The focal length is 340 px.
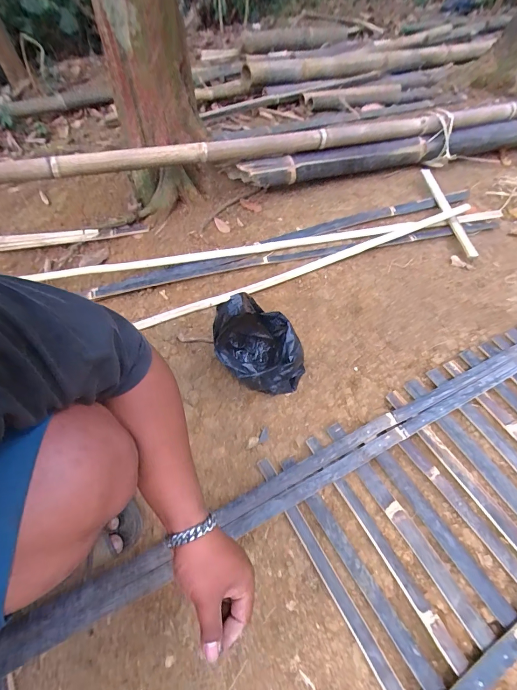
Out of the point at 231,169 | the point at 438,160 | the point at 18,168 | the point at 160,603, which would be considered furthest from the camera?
the point at 438,160

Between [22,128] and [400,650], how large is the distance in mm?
2398

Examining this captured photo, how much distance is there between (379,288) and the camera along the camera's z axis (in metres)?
0.884

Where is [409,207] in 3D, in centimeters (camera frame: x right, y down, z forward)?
(45.9, -41.8, 103.4)

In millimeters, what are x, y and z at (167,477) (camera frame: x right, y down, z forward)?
(-95, 137, 354)

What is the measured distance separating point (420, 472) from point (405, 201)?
2.757 feet

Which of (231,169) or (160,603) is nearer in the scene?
(160,603)

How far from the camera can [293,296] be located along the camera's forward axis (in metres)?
0.853

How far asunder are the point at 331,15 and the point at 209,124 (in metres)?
1.356

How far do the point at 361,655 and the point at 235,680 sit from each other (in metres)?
0.181

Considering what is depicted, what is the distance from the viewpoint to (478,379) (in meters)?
0.731

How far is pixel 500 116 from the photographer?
1.153m

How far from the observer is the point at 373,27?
2.065 meters

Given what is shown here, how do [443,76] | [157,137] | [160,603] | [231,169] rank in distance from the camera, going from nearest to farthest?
[160,603] < [157,137] < [231,169] < [443,76]

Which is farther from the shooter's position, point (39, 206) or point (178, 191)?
point (39, 206)

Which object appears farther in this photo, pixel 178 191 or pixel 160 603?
pixel 178 191

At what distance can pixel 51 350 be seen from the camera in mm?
234

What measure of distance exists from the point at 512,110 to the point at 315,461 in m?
1.368

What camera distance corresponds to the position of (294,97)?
1.491 m

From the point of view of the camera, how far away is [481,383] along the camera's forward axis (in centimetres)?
72.5

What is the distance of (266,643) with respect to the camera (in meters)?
0.498

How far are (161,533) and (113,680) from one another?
0.184 m

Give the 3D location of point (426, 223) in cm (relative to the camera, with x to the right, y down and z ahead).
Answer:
(48.4, -34.8, 98.2)
